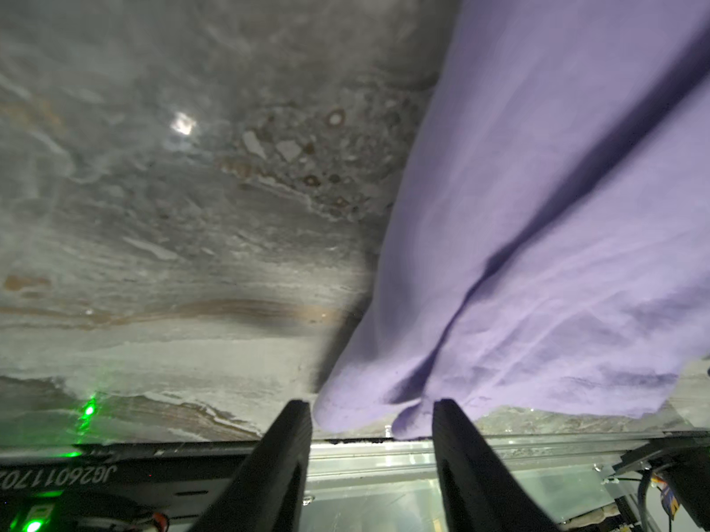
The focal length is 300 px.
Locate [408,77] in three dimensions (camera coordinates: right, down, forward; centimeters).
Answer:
(1.1, -3.7, 6.0)

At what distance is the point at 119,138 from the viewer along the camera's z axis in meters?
0.06

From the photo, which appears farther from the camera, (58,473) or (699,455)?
(699,455)

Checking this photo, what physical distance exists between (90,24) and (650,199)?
11.2 centimetres

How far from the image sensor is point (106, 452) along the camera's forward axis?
0.488 feet

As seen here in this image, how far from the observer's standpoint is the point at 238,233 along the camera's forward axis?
0.08 metres

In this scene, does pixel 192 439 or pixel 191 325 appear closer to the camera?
pixel 191 325

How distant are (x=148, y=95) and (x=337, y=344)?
94 mm

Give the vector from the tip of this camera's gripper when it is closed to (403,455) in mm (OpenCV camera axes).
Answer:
(30, 83, 123)

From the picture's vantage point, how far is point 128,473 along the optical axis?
153 mm

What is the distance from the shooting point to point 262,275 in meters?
0.09

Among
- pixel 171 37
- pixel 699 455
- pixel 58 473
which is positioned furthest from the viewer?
pixel 699 455

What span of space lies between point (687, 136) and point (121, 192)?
0.12m

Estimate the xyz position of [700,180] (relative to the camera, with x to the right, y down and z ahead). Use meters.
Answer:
(0.074, -0.017, 0.058)

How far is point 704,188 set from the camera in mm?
59

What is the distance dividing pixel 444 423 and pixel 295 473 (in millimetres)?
48

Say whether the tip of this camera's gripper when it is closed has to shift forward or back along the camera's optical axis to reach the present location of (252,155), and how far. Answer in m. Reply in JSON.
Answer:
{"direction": "back", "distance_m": 0.030}

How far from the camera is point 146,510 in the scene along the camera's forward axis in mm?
170

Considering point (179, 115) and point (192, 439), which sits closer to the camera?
point (179, 115)

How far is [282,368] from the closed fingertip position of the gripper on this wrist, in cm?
4.7

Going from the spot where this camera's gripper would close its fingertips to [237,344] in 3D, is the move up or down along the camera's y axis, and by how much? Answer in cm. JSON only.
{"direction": "up", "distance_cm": 1.9}

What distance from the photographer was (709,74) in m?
0.04

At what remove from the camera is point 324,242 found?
87 mm

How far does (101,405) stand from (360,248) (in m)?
0.12

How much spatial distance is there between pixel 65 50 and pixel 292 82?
3.8 cm

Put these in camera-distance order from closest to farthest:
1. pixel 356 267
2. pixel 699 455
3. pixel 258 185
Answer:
pixel 258 185
pixel 356 267
pixel 699 455

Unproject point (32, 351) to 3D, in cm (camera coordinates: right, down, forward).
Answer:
(-10.2, 2.6, 10.3)
